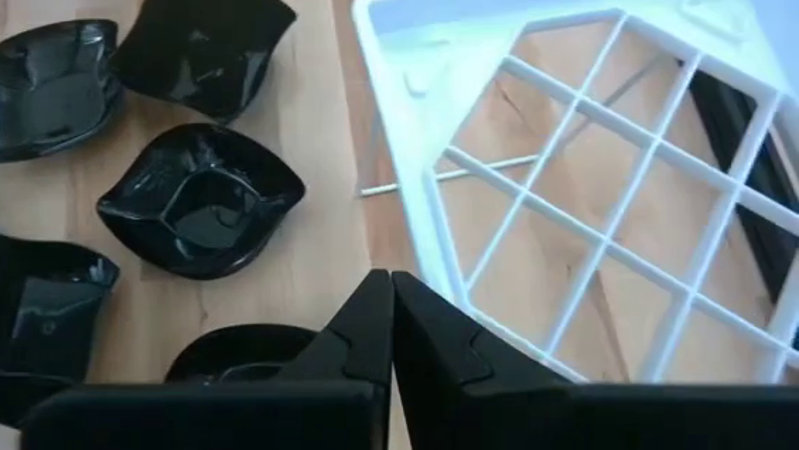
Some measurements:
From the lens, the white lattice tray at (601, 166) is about 11 inches away.
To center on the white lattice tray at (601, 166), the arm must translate right.
